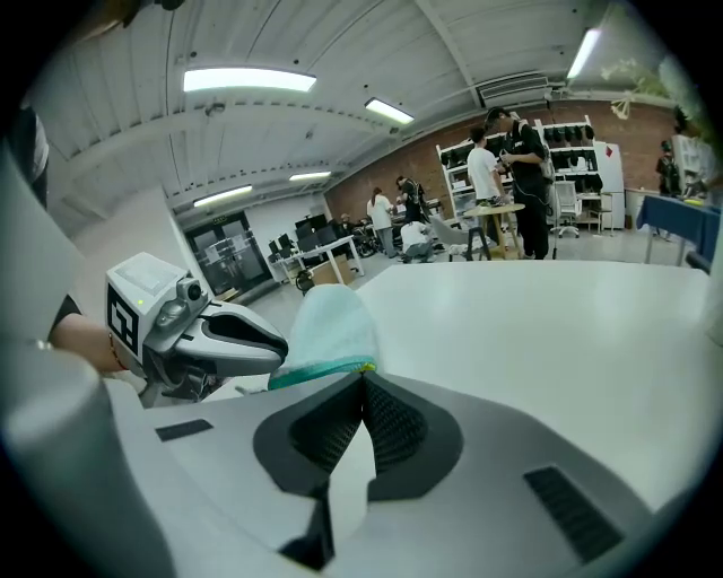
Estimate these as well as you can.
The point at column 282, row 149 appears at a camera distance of 8.8 feet.
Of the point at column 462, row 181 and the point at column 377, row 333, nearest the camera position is the point at column 377, row 333.
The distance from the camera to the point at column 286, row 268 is 14.4 feet.
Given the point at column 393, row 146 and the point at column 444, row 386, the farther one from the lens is the point at column 393, row 146.
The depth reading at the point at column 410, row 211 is 10.6 feet.
